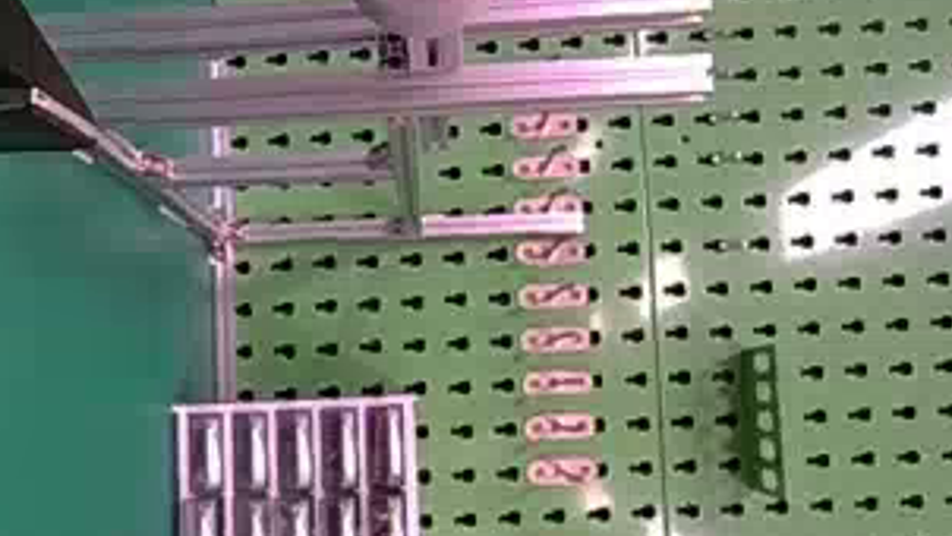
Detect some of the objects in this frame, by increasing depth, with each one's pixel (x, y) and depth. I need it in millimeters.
- aluminum frame: [638, 80], 362 mm
- aluminum frame: [405, 134], 507 mm
- aluminum frame: [140, 171], 533 mm
- aluminum frame: [370, 165], 546 mm
- aluminum frame: [436, 225], 771 mm

